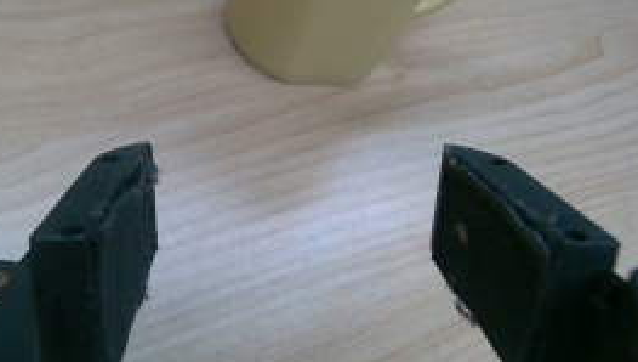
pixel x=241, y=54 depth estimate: 0.215 metres
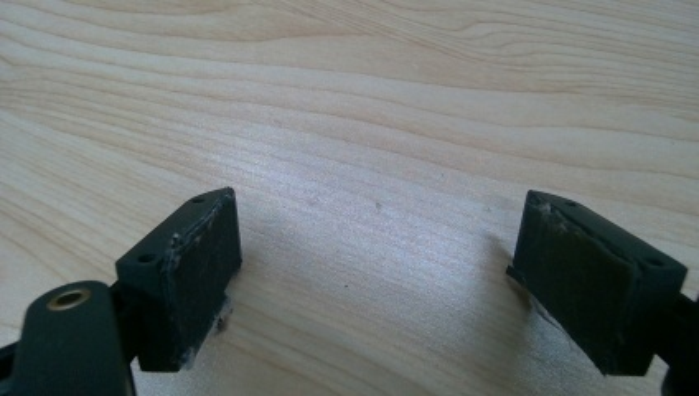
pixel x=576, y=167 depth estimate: 0.114 metres
